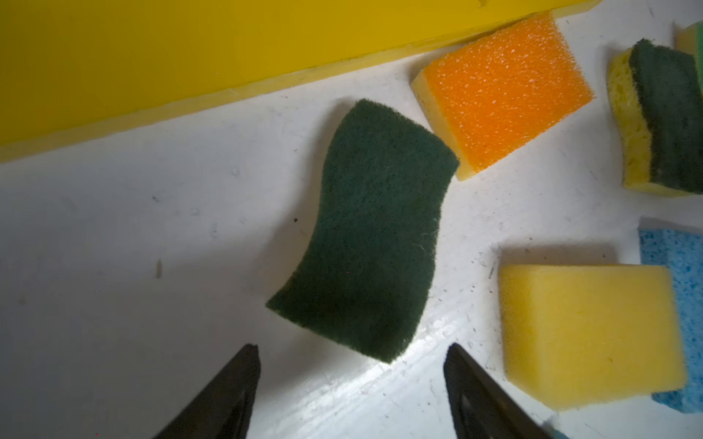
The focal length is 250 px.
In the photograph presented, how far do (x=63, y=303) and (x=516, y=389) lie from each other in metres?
0.24

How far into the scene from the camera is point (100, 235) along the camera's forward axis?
0.376 feet

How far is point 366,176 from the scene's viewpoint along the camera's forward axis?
12.7cm

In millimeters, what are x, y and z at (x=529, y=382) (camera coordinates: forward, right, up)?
(138, 101, -88)

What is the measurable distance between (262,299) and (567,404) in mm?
171

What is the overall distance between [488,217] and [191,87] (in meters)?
0.19

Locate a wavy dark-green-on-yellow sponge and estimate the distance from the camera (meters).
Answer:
(372, 231), 0.122 meters

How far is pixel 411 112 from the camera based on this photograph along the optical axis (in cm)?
16.1

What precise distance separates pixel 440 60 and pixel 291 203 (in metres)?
0.12

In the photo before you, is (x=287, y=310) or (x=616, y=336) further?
(x=616, y=336)

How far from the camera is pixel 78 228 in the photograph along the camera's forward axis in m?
0.11

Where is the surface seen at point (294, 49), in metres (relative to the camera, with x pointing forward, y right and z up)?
(0.136, -0.030, 0.085)

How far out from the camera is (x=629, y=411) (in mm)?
174

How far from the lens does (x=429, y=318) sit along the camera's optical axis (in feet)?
0.48

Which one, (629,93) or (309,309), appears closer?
(309,309)

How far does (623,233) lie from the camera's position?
19.1 centimetres

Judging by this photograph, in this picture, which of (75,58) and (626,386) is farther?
(626,386)

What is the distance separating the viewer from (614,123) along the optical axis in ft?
0.67
